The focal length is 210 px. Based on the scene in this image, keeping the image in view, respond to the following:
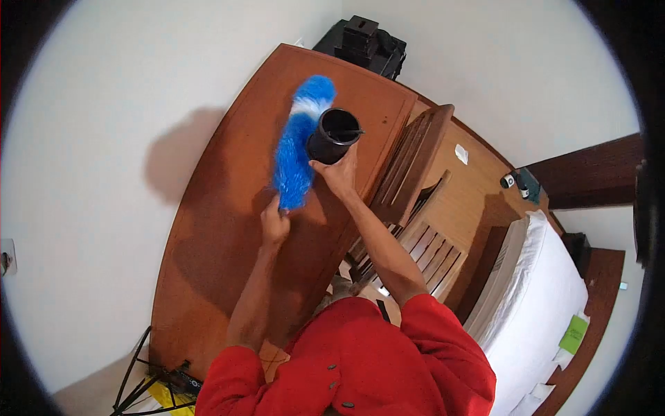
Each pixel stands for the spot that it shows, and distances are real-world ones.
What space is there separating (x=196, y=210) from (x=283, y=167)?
1.304 feet

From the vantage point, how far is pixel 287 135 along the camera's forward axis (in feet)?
1.795

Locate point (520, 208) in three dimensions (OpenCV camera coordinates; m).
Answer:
(1.732, -0.058, 1.295)

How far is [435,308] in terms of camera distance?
0.932 ft

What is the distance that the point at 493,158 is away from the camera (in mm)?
1361

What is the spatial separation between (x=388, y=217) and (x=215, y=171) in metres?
0.576

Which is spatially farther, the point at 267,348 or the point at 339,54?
the point at 339,54

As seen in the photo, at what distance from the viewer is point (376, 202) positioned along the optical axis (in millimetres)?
608

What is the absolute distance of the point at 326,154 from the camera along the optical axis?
446 millimetres

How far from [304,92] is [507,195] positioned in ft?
5.882

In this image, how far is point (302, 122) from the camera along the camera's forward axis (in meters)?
0.539

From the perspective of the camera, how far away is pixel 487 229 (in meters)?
1.324

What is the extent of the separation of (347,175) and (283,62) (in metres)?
0.561

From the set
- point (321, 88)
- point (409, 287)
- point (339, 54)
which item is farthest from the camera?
point (339, 54)

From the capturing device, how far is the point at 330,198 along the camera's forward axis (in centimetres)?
64.0

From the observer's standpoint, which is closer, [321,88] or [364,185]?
[321,88]

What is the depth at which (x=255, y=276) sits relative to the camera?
17.59 inches

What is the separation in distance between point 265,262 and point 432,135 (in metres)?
0.565

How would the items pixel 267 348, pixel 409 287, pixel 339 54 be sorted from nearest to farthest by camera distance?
pixel 409 287, pixel 267 348, pixel 339 54

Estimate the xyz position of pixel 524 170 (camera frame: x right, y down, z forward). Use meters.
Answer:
(1.845, -0.409, 1.294)

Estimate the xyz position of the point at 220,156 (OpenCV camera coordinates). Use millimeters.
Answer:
(-357, -202, 654)

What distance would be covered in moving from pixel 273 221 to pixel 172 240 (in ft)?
1.601

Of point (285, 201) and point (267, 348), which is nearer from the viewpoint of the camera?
point (285, 201)
